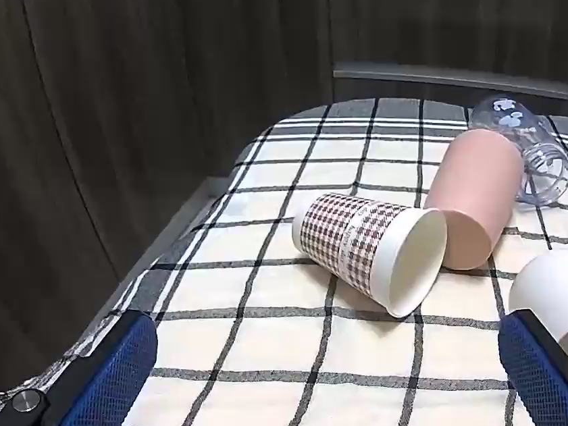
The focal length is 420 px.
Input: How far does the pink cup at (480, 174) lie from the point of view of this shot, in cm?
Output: 29.8cm
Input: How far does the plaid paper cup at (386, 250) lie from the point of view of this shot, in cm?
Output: 23.8cm
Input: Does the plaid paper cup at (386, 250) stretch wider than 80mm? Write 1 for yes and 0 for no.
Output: 0
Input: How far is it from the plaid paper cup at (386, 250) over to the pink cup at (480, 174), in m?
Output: 0.112m
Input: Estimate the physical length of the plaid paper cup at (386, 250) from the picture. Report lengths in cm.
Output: 10.2cm
